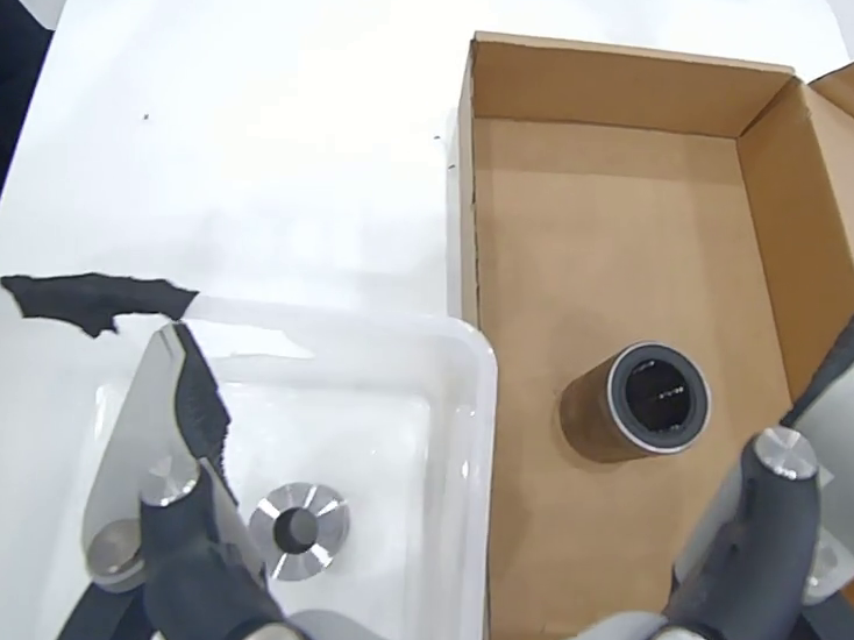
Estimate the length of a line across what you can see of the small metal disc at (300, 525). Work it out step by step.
True span ≈ 3.8 cm
Edge pixels: (282, 485), (322, 571)
Apparent span = sqrt((322 - 282)^2 + (571 - 485)^2) = 95 px
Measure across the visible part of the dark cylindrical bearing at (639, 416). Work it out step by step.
True span ≈ 4.7 cm
Edge pixels: (606, 359), (662, 454)
Apparent span = sqrt((662 - 606)^2 + (454 - 359)^2) = 110 px
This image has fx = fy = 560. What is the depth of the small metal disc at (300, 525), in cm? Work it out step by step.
Depth = focal length * true span / apparent span = 560 * 3.8 / 95 = 22.4 cm
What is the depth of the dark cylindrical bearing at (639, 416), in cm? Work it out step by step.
Depth = focal length * true span / apparent span = 560 * 4.7 / 110 = 23.9 cm
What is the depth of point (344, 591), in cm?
26.2
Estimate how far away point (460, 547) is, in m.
0.203
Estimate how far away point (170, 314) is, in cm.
19.9
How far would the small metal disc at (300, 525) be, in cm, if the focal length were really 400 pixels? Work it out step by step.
Depth = focal length * true span / apparent span = 400 * 3.8 / 95 = 16.0 cm
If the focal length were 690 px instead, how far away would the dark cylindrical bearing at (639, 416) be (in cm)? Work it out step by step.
Depth = focal length * true span / apparent span = 690 * 4.7 / 110 = 29.5 cm
